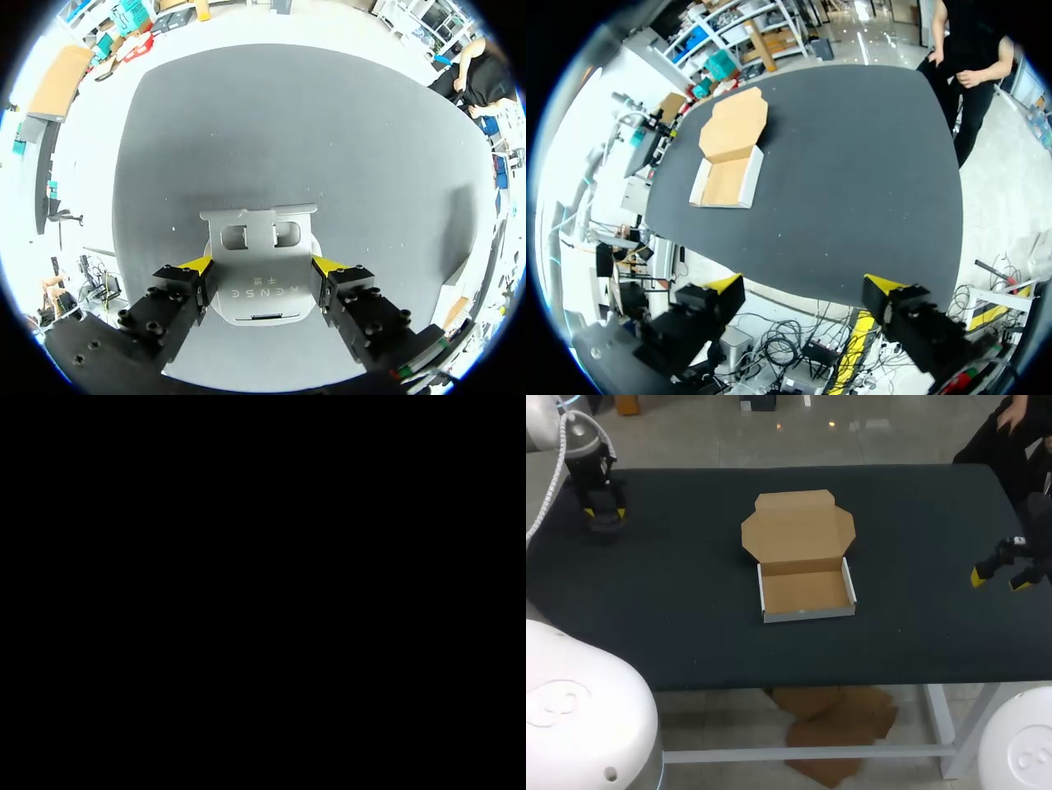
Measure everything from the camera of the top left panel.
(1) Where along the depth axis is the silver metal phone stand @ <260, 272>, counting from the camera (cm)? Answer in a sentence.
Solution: Looking through the camera, the silver metal phone stand @ <260, 272> is about 9.2cm away.
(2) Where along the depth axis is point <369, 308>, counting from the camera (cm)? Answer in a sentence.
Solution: Looking through the camera, point <369, 308> is about 4.8cm away.
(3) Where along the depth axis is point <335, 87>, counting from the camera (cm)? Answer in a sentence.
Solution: Looking through the camera, point <335, 87> is about 17.9cm away.
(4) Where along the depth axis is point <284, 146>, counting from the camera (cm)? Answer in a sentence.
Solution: Looking through the camera, point <284, 146> is about 17.1cm away.
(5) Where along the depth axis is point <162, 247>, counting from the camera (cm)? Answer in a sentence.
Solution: Looking through the camera, point <162, 247> is about 16.0cm away.
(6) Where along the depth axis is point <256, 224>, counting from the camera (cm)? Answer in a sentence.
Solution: Looking through the camera, point <256, 224> is about 9.4cm away.
